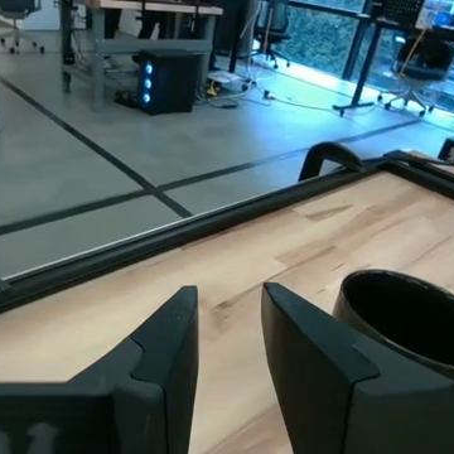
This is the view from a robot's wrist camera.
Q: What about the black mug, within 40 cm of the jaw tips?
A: Yep.
